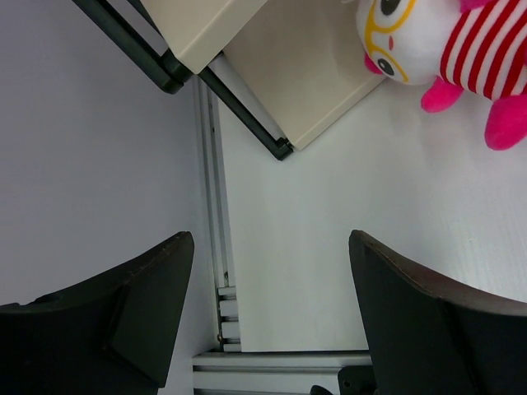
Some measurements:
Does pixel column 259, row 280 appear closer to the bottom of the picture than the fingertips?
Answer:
yes
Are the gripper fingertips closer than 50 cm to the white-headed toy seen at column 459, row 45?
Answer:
yes
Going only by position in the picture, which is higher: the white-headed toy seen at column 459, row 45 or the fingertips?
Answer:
the white-headed toy seen at column 459, row 45
